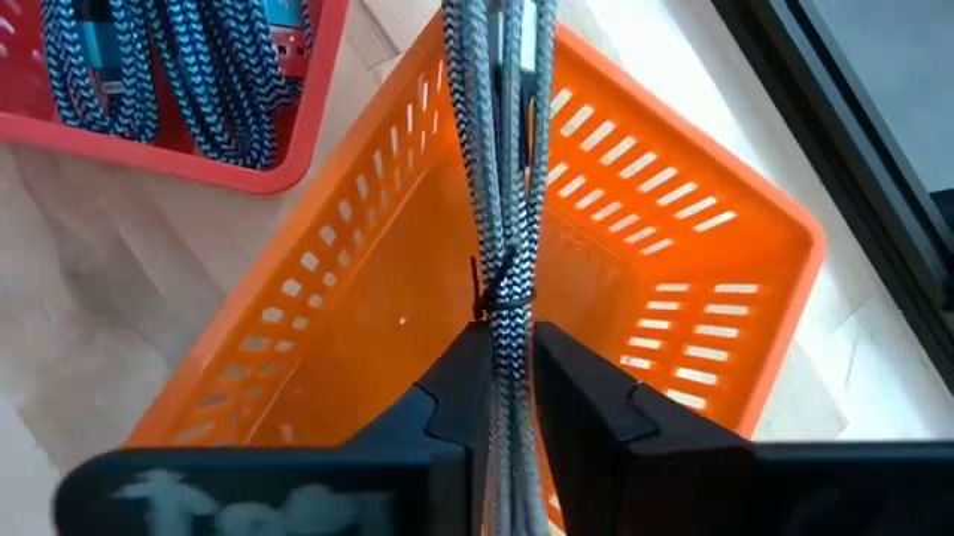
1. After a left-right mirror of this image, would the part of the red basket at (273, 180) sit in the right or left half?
Right.
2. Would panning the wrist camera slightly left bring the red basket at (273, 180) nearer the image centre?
Yes.
